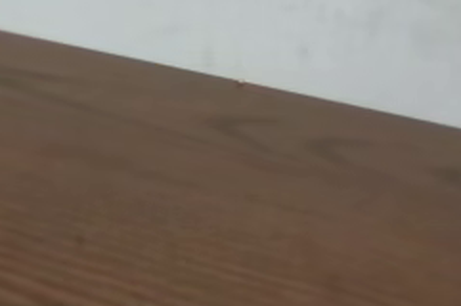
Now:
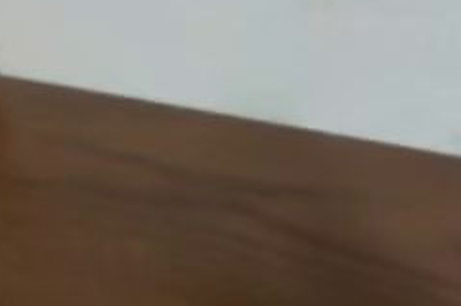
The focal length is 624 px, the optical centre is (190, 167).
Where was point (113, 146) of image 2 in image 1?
out of view
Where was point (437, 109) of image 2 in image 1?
[193, 25]
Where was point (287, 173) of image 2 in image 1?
[60, 69]
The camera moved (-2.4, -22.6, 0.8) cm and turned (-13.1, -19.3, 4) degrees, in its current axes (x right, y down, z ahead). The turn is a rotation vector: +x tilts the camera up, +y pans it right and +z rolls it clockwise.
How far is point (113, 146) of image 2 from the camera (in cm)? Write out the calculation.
Match in image 1: out of view, so can't triangulate
Depth ≈ 59.4 cm
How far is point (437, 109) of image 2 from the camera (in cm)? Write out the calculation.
Match in image 1: (193, 25)
Lens distortion: small
Without the rotation = (193, 25) rotated by (13.1, 19.3, -4) degrees = (405, -160)
Shift in y = -160 - 109 = -269 px
Pixels from centre = -160 - 167 = -327 px
Depth = (focal length × move down - pixels from centre × move ahead) / shift = (624 × (-22.6) - (-327) × 0.8) / (-269) = (-14102.4 - (-261.6)) / (-269) = -13840.8 / (-269) = 51.5 cm
